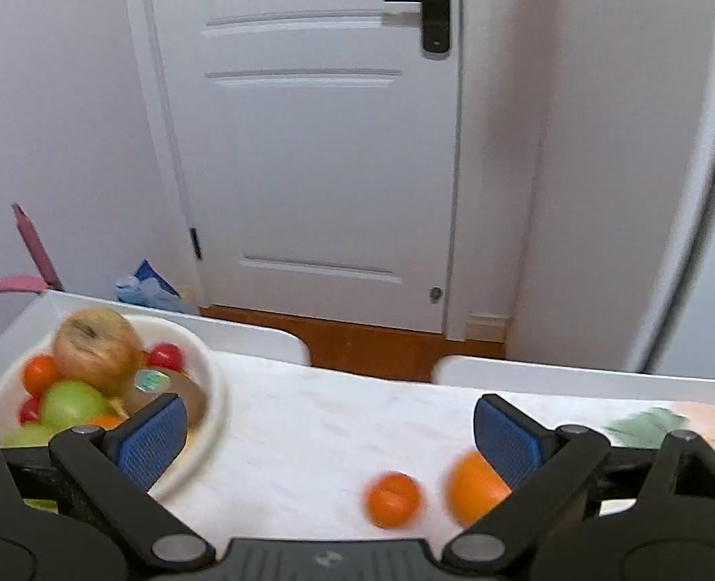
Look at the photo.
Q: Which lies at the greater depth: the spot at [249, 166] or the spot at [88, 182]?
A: The spot at [249, 166].
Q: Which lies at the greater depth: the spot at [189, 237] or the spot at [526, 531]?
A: The spot at [189, 237].
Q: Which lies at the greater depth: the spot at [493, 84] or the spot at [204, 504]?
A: The spot at [493, 84].
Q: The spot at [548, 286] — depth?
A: 35.8 inches.
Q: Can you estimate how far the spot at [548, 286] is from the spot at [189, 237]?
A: 41.9 inches.
